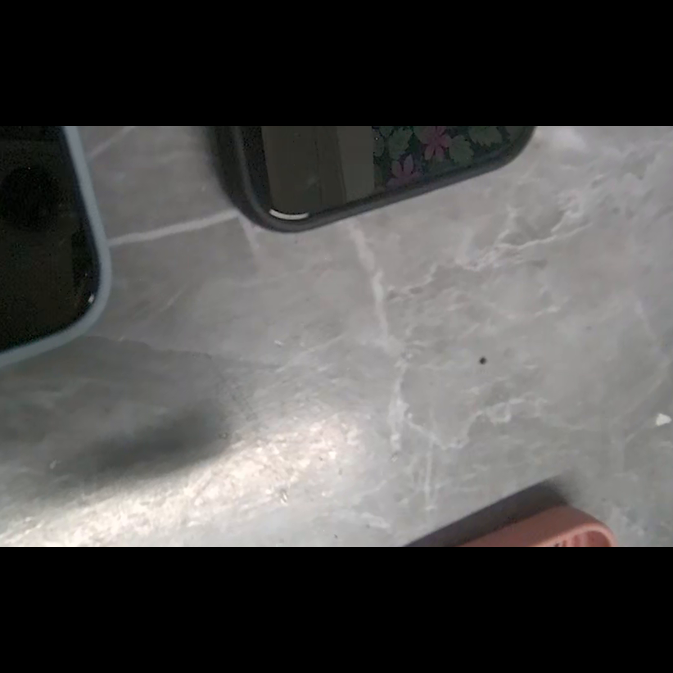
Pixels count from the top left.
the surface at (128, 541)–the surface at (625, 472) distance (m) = 0.16
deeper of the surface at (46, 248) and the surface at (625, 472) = surface at (625, 472)
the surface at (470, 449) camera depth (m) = 0.17
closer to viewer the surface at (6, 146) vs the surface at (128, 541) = surface at (6, 146)
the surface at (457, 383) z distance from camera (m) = 0.16
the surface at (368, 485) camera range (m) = 0.15
